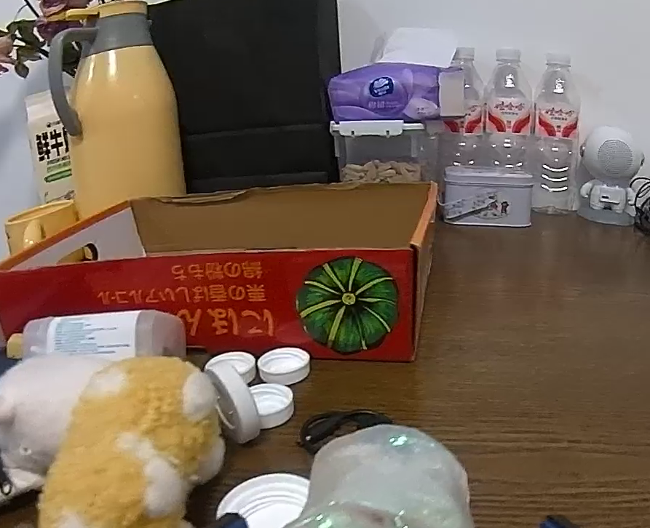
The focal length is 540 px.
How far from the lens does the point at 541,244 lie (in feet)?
1.812

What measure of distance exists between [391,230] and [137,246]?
0.278 meters

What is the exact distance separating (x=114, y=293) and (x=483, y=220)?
43.8 cm

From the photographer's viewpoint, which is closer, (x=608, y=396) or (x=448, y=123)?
(x=608, y=396)

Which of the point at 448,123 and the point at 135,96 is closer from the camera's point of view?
the point at 135,96

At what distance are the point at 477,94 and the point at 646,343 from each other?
1.513ft

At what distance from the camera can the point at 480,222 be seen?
2.063 feet

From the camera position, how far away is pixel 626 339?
0.329 m

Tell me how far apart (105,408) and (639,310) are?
376 mm

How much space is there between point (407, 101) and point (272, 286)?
1.199 feet

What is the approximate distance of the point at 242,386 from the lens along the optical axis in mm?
238

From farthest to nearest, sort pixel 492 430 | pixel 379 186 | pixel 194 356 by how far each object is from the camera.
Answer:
pixel 379 186 → pixel 194 356 → pixel 492 430

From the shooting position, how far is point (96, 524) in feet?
0.494

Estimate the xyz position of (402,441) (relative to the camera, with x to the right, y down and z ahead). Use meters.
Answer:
(0.022, 0.052, 0.150)

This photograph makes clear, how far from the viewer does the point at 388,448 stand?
0.488 ft

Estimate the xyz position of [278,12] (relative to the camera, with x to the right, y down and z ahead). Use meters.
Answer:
(-0.066, -0.321, 0.633)

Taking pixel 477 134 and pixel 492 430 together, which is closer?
pixel 492 430

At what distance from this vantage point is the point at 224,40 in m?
0.668

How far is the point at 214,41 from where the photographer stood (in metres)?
0.673

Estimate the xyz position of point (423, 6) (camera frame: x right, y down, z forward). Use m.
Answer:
(0.122, -0.369, 0.694)

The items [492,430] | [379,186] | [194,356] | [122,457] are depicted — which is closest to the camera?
[122,457]

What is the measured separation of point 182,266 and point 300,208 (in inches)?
8.99

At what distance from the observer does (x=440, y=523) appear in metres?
0.129
